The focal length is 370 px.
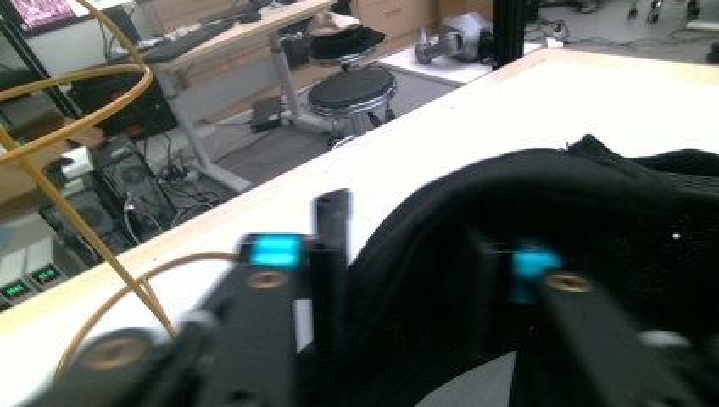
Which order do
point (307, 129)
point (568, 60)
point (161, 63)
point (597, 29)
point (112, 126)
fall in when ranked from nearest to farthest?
point (568, 60) < point (161, 63) < point (307, 129) < point (112, 126) < point (597, 29)

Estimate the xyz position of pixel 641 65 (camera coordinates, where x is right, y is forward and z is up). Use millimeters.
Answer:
(414, 535, 202)

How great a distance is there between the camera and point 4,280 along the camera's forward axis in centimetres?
126.1

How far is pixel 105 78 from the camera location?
89.68 inches

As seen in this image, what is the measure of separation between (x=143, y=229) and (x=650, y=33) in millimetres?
3228

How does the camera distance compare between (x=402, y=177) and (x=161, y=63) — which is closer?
(x=402, y=177)

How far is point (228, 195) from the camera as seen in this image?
1.70 m

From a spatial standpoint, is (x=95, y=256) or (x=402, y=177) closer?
(x=402, y=177)

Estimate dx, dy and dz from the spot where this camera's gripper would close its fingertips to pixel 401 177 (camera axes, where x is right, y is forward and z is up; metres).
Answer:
(0.034, 0.279, 0.035)

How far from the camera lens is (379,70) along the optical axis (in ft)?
4.54

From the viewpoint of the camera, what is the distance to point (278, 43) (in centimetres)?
186.9

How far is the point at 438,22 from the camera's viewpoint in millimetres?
3153

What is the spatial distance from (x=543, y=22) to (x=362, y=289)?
3612 millimetres

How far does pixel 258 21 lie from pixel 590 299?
5.340 feet

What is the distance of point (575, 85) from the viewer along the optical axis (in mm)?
479

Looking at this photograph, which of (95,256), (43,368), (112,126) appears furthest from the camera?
(112,126)

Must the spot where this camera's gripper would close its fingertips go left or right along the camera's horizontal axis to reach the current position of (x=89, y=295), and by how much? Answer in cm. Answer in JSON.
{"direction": "left", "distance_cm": 26.4}

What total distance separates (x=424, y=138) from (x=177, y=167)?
6.109 ft

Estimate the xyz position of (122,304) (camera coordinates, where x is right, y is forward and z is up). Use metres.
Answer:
(-0.209, 0.321, -0.089)

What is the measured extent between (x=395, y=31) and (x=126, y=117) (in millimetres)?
2083

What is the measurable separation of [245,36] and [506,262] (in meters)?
1.46

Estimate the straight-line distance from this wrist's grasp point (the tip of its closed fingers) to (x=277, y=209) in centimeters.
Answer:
29.4

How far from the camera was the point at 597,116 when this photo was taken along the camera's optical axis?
41.0 centimetres

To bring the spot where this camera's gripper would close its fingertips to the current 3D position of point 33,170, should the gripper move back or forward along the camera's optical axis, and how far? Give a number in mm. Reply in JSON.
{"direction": "forward", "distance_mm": 81}

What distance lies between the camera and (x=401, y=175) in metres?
0.39

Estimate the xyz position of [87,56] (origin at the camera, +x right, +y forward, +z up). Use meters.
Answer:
(-1.845, 2.469, 0.991)
